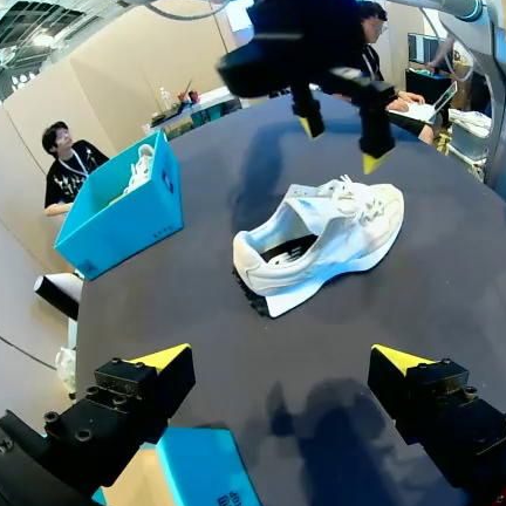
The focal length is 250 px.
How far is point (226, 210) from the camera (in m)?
0.514
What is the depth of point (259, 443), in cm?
23.8
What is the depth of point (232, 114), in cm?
94.2
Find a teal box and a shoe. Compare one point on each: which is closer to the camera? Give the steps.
Teal box: pixel (102, 232), depth ≈ 42.3 cm
Shoe: pixel (334, 228), depth ≈ 28.9 cm
Comparison: 28.9 < 42.3
Answer: shoe
